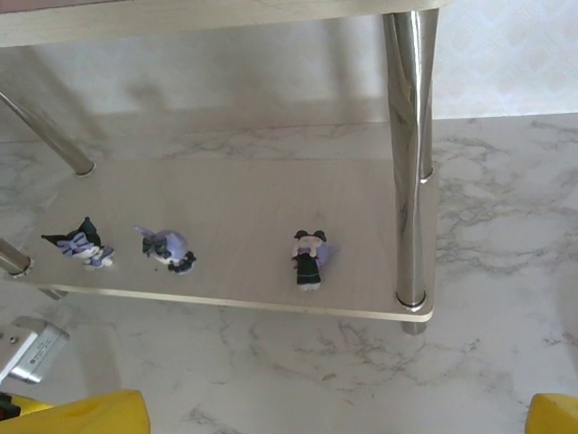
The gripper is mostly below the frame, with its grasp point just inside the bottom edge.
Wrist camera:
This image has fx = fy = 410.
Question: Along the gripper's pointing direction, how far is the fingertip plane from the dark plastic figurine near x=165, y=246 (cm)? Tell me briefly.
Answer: 29.6 cm ahead.

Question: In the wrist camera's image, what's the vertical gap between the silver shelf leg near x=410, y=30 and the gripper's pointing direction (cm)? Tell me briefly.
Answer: A correction of 8.5 cm up.

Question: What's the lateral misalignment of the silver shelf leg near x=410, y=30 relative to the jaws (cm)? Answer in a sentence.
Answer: I'd say 3.0 cm to the right.

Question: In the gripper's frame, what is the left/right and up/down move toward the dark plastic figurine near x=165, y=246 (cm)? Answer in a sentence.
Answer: Shift 16.9 cm to the left and 8.8 cm down.

